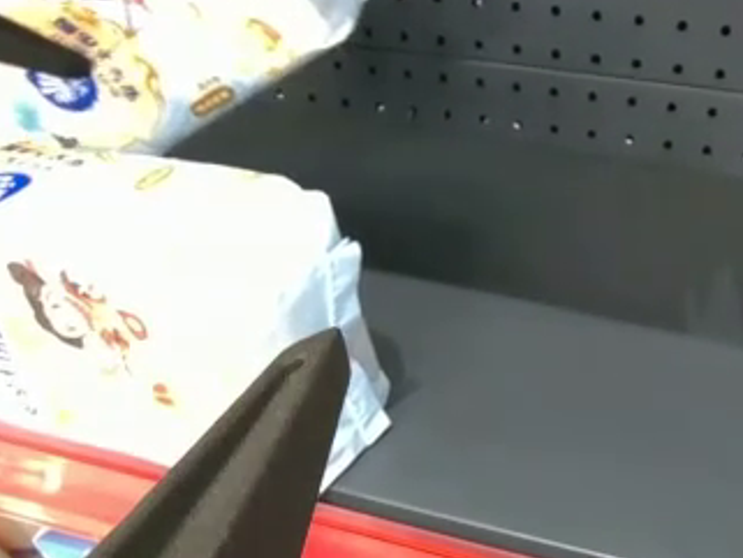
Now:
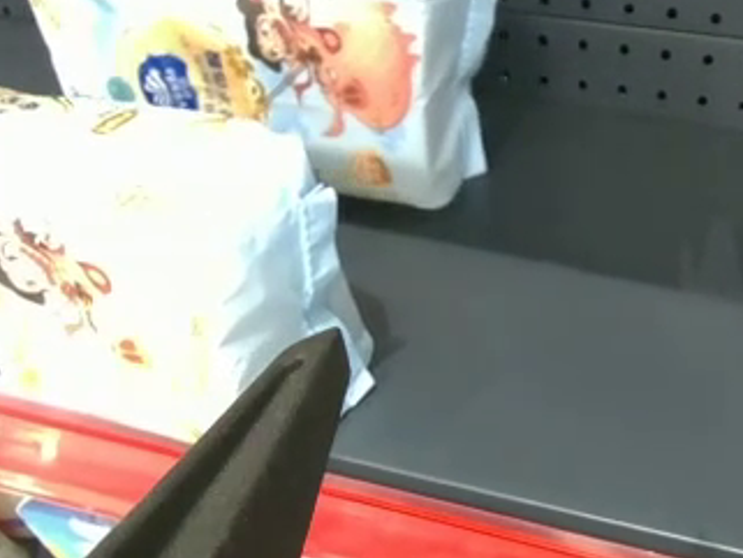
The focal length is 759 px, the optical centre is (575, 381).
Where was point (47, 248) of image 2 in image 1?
[89, 298]
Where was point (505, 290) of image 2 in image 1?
[516, 333]
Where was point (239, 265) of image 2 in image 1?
[270, 316]
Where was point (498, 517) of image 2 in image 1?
[509, 555]
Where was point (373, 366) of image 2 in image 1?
[389, 407]
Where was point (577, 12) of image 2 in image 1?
[587, 67]
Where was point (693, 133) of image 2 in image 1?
[697, 181]
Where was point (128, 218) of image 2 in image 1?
[167, 271]
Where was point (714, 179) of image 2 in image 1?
[717, 226]
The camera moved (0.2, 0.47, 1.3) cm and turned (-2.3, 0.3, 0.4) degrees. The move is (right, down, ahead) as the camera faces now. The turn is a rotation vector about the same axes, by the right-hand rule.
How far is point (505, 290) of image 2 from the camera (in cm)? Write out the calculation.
Same point in image 1: (516, 333)
Lens distortion: small
Corrected for the turn = (516, 333) rotated by (2.3, -0.3, -0.4) degrees = (511, 303)
Parallax in y = 303 - 290 = 13 px
Pixels from centre = 303 - 381 = -78 px
Depth = (focal length * move down - pixels from centre * move ahead) / parallax = (759 * 0.47 - (-78) * 1.3) / 13 = (356.73 - (-101.4)) / 13 = 458.13 / 13 = 35.2 cm
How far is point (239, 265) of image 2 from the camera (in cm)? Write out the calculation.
Same point in image 1: (270, 316)
Lens distortion: small
Corrected for the turn = (270, 316) rotated by (2.3, -0.3, -0.4) degrees = (264, 287)
Parallax in x = 264 - 239 = 25 px
Pixels from centre = 264 - 575 = -311 px
Depth = (focal length * move right - pixels from centre * move ahead) / parallax = (759 * 0.2 - (-311) * 1.3) / 25 = (151.8 - (-404.3)) / 25 = 556.1 / 25 = 22.2 cm
